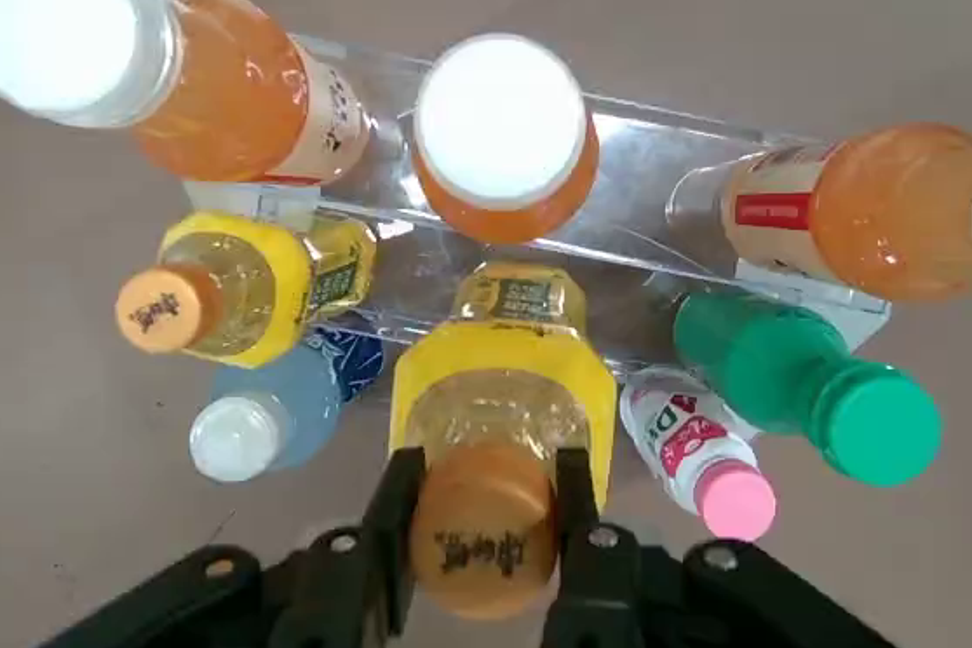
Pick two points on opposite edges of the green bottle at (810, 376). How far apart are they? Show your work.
Real size ≈ 5.4 cm
Endpoints: (775, 430), (838, 334)
Size in pixels = √((838 − 775)² + (430 − 334)²) = 115 px
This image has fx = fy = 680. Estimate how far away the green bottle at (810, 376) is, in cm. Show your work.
Distance = focal length × real size ÷ size in pixels = 680 × 5.4 ÷ 115 = 31.9 cm
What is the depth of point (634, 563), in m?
0.10
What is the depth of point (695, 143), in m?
0.34
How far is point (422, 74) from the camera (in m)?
0.34
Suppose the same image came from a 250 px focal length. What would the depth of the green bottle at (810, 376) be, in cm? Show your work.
Distance = focal length × real size ÷ size in pixels = 250 × 5.4 ÷ 115 = 11.7 cm
